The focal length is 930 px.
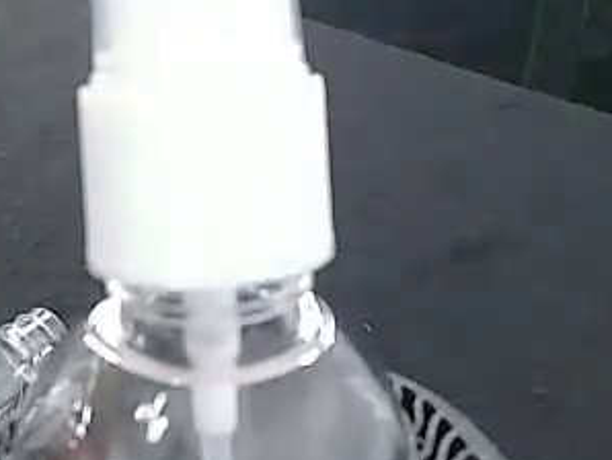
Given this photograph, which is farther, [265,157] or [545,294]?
[545,294]

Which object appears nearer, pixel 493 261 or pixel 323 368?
pixel 323 368

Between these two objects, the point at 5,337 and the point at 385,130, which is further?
the point at 385,130

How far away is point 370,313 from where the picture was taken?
0.317m

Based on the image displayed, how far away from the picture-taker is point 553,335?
0.316 metres

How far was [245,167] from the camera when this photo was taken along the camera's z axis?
8.8 centimetres

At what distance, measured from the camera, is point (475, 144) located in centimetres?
40.7

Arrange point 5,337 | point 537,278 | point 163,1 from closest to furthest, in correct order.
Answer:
1. point 163,1
2. point 5,337
3. point 537,278

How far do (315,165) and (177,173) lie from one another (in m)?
0.014

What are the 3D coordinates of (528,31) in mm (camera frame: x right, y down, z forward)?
(158, -141, 678)

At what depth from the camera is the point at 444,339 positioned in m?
0.310

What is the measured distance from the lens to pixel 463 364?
0.301 m

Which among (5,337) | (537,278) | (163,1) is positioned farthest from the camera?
(537,278)

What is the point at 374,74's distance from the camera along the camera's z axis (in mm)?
449

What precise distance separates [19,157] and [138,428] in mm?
301

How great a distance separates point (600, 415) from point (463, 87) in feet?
0.652

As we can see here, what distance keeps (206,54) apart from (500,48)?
643mm

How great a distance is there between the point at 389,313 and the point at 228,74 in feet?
0.777

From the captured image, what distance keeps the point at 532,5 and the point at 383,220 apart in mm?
368

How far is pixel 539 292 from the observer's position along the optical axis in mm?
333

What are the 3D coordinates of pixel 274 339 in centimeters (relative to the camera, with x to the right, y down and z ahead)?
(-0.3, 1.1, 9.5)

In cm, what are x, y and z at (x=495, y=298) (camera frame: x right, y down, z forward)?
(6.6, 2.4, 32.8)

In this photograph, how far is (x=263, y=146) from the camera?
8.9cm
